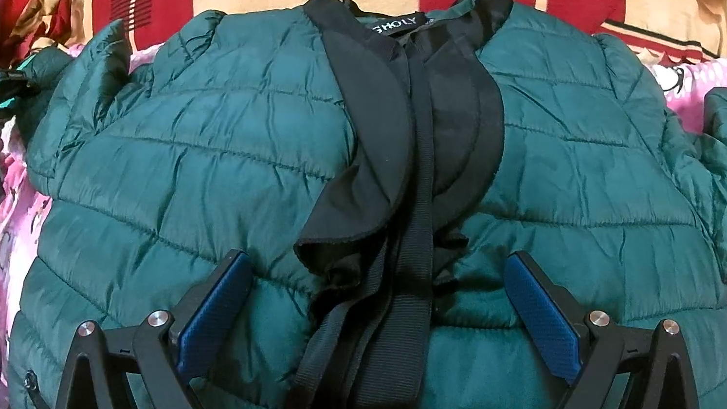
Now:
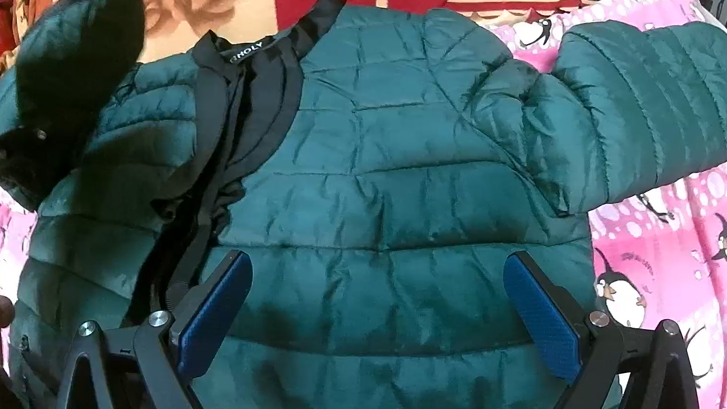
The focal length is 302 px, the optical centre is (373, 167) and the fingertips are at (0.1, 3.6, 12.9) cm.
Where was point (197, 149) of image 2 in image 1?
[364, 154]
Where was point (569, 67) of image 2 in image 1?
out of view
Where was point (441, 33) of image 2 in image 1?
[622, 65]
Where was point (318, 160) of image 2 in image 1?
[545, 201]
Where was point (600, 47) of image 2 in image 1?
out of view
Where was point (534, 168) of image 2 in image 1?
[718, 236]
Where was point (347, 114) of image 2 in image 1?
[559, 142]
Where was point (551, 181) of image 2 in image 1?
out of view
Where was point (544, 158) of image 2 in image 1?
out of view
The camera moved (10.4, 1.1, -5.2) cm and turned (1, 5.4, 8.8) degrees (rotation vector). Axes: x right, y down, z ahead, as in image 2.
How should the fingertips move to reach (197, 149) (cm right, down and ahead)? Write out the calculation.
In image 1: (364, 154)
Lens distortion: too large to triangulate
Estimated depth ≈ 18.2 cm
Right of the camera ≈ -12.2 cm
Down from the camera ≈ -1.3 cm
Offset = (right, down, depth) − fingertips = (-12.2, -1.3, 18.2) − (0.1, 3.6, 12.9) = (-12.3, -4.9, 5.3) cm
Would closing now pinch that exact spot? no
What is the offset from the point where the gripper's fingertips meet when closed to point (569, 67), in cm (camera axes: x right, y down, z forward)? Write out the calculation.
In image 1: out of view, so can't triangulate
Estimated depth ≈ 16.1 cm
Right of the camera ≈ 13.0 cm
Down from the camera ≈ -6.7 cm
Offset = (right, down, depth) − fingertips = (13.0, -6.7, 16.1) − (0.1, 3.6, 12.9) = (12.9, -10.3, 3.2) cm
Would closing now pinch that exact spot? no
